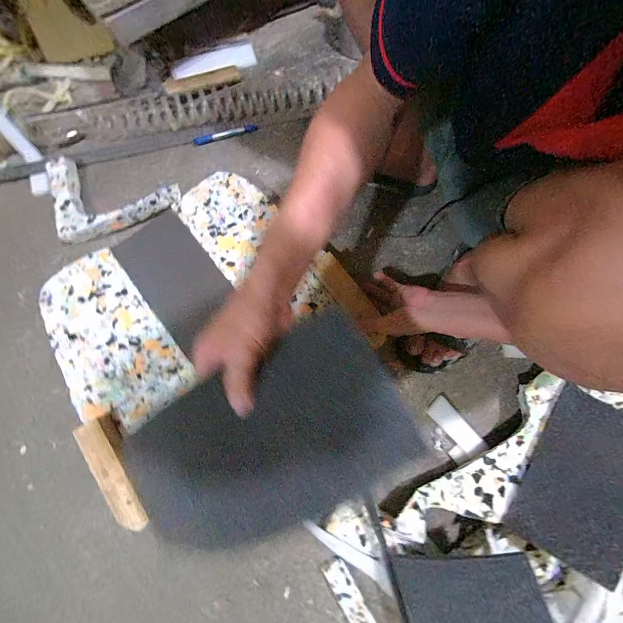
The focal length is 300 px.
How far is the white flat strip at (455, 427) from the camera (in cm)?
50.3
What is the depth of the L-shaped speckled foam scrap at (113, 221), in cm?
56.7
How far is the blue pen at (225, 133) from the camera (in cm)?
61.9
